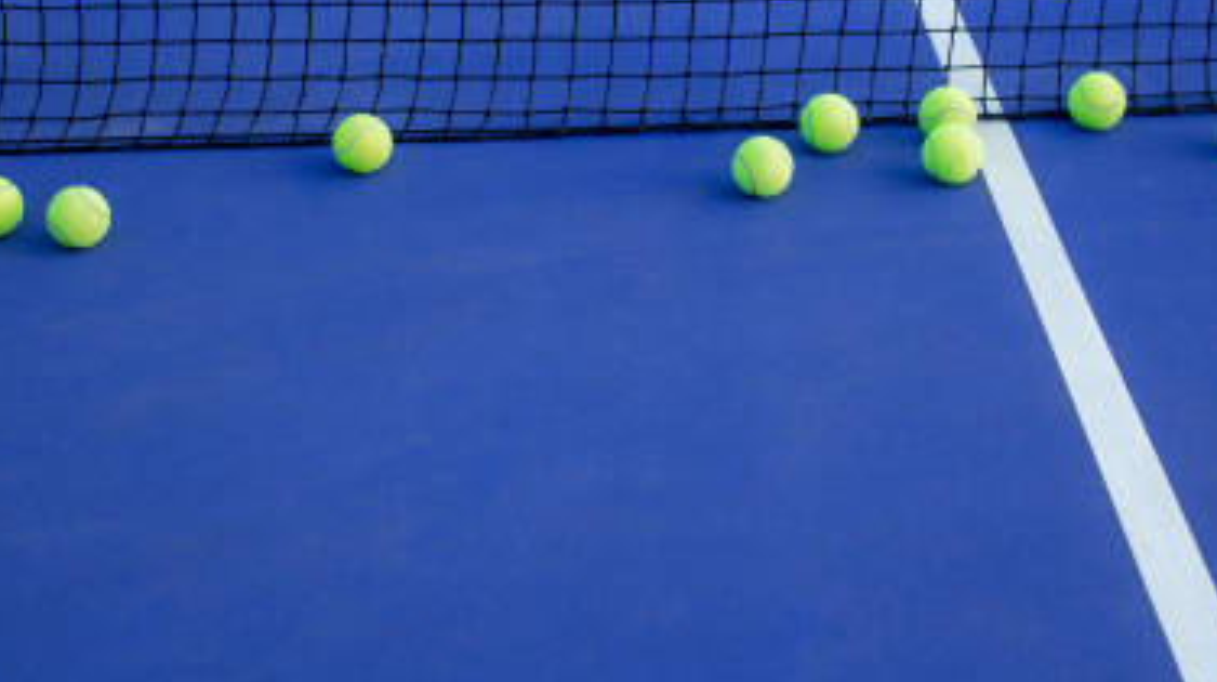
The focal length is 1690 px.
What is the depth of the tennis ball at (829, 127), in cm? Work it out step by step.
Edges: (798, 124), (860, 124)
True size ≈ 17.3 cm
Size in the image = 860 − 798 = 62 px
Distance from the camera = focal length × true size / size in the image = 1690 × 17.3 / 62 = 471.6 cm
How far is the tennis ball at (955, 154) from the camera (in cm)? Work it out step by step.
Edges: (954, 122), (954, 187)
True size ≈ 17.2 cm
Size in the image = 187 − 122 = 65 px
Distance from the camera = focal length × true size / size in the image = 1690 × 17.2 / 65 = 447.2 cm
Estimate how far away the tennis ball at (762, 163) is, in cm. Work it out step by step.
Edges: (762, 134), (762, 200)
True size ≈ 17.4 cm
Size in the image = 200 − 134 = 66 px
Distance from the camera = focal length × true size / size in the image = 1690 × 17.4 / 66 = 445.5 cm
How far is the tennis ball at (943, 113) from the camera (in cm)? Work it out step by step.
Edges: (917, 110), (978, 110)
True size ≈ 17.1 cm
Size in the image = 978 − 917 = 61 px
Distance from the camera = focal length × true size / size in the image = 1690 × 17.1 / 61 = 473.8 cm
